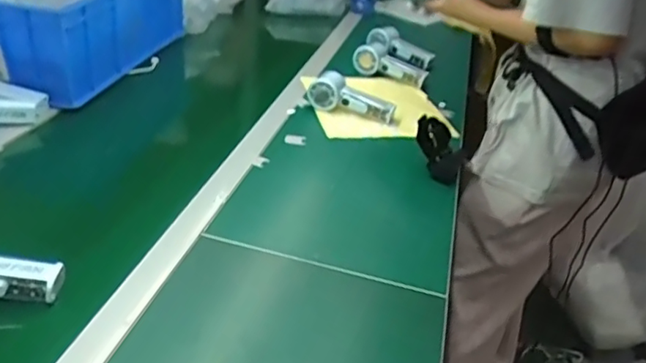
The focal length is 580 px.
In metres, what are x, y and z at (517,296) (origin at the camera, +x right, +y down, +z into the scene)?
(0.394, 0.234, 1.175)

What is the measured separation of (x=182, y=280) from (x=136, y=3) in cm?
73.1

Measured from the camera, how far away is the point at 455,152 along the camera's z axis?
0.958 m

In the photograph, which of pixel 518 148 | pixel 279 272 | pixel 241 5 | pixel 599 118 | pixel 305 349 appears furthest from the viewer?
pixel 241 5

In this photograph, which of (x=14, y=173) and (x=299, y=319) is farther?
(x=14, y=173)

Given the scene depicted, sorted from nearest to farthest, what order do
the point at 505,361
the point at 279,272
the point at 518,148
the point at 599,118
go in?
1. the point at 279,272
2. the point at 599,118
3. the point at 518,148
4. the point at 505,361

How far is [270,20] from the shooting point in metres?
1.745

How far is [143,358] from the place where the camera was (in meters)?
0.537

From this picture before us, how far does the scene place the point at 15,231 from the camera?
3.721ft

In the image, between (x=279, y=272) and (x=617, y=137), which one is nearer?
(x=279, y=272)

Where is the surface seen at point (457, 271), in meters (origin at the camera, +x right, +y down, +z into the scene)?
(0.243, 0.162, 1.050)

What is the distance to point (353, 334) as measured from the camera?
0.592 metres

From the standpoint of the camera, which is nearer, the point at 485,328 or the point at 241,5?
the point at 485,328

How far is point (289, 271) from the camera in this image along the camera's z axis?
0.649 meters

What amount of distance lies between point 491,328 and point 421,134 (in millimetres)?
492

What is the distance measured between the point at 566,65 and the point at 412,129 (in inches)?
11.45

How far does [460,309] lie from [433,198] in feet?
0.995

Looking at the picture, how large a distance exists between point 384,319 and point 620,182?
56.3 centimetres

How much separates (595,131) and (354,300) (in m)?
0.534

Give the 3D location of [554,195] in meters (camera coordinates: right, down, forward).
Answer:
(0.407, 0.025, 1.021)

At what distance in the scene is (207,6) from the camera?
1531mm

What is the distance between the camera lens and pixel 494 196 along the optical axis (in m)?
0.982

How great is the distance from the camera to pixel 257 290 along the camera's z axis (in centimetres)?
60.9
